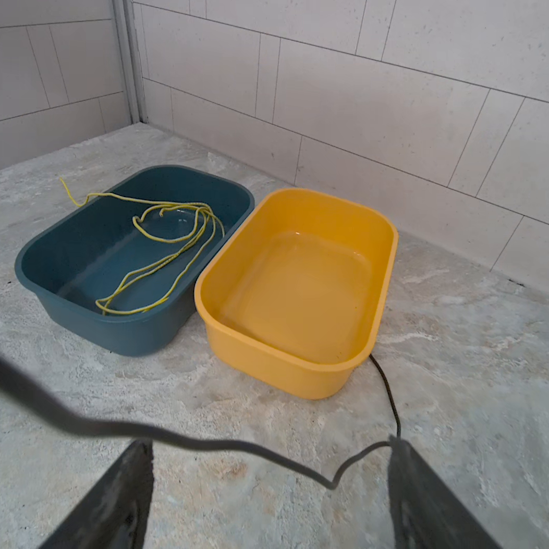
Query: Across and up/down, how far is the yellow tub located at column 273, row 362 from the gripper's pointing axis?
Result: Right: 1 cm, down: 10 cm.
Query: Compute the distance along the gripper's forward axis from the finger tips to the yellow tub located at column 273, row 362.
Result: Approx. 15 cm.
